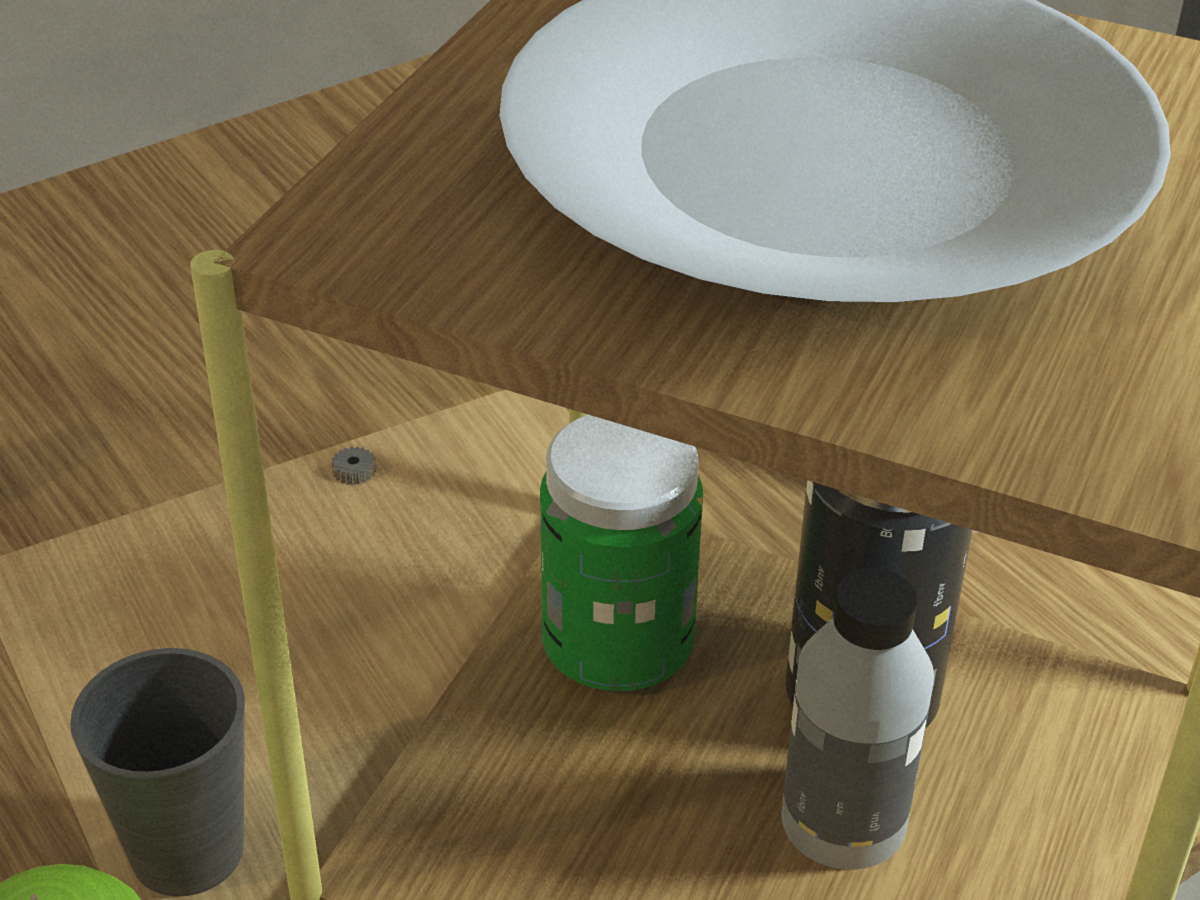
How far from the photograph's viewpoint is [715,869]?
0.780 metres

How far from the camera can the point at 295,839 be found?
738mm

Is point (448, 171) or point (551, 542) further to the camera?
point (551, 542)

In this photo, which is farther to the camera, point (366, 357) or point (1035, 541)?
point (366, 357)

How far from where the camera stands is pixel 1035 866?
78.2 centimetres

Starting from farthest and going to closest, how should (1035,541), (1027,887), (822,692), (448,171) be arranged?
(1027,887)
(822,692)
(448,171)
(1035,541)

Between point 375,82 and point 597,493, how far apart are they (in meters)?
0.586

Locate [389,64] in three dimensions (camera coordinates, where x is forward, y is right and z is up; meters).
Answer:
(3.137, -0.344, 0.630)

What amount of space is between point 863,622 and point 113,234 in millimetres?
617

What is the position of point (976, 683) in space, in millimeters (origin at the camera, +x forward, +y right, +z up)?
(858, 168, -104)

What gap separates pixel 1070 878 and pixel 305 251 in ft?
1.368

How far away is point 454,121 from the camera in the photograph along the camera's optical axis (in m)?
0.631

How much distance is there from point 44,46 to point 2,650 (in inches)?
98.00

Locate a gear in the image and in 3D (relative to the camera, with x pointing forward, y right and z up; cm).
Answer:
(353,465), at (97.8, -12.6, -0.8)

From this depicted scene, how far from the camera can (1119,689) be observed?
0.856 metres

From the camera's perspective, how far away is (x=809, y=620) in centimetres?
79.6

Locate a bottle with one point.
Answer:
(858,725)

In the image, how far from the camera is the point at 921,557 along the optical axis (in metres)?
0.750

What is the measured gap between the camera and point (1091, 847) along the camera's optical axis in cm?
79.0
